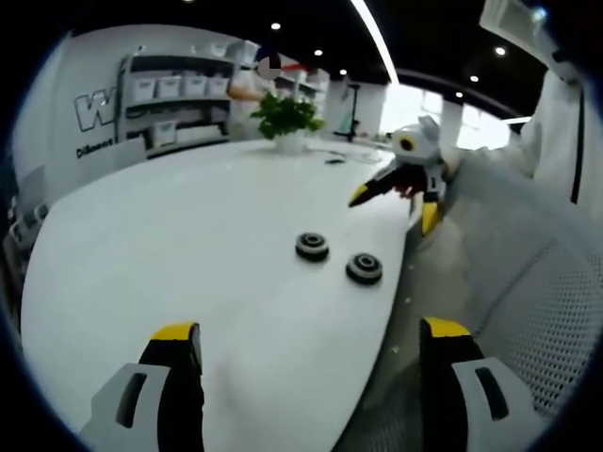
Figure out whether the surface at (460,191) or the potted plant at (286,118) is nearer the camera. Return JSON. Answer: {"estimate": "surface at (460,191)"}
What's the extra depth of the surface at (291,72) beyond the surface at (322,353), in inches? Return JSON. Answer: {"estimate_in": 100.6}
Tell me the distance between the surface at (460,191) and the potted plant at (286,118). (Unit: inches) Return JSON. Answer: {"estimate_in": 31.3}
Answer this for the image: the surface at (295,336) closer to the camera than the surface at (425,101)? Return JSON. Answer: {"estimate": true}
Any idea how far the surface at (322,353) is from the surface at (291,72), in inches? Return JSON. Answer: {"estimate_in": 152.4}
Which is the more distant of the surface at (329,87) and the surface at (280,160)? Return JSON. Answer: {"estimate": "surface at (329,87)"}
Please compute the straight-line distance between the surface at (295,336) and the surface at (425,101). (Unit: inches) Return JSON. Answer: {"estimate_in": 205.9}
